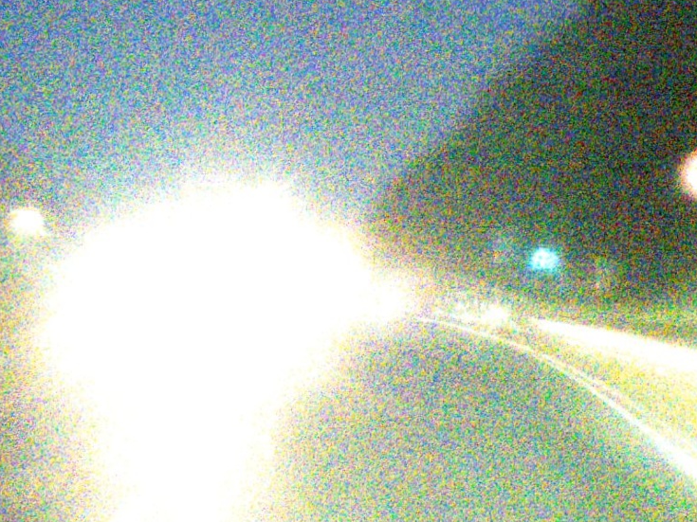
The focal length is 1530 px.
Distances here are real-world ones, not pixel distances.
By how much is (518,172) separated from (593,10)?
2.14 metres

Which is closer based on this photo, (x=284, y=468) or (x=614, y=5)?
(x=284, y=468)

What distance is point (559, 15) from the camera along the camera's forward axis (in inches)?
749

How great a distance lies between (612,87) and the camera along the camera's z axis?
18.9m

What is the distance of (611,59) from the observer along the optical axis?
62.3ft

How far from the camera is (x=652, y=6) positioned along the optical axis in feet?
61.7

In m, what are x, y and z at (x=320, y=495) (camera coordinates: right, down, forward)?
(-0.22, 1.71, 11.77)

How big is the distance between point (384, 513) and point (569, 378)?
869 cm

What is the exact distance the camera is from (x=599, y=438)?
62.3 feet

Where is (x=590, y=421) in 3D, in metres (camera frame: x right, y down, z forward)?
(3.04, 1.93, 19.04)

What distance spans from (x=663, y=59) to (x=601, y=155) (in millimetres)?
1376

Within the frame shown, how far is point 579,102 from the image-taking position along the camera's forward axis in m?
19.0

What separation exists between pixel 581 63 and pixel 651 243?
232 cm

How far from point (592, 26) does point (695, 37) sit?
128 centimetres

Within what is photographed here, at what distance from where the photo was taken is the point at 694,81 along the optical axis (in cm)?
1880

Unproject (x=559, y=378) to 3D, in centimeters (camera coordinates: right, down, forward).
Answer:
(266, 142, 1924)

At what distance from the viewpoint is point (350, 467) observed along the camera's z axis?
45.2ft

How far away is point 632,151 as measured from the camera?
747 inches

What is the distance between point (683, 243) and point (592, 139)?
66.7 inches

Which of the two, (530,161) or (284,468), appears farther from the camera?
(530,161)

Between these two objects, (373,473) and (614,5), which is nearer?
(373,473)
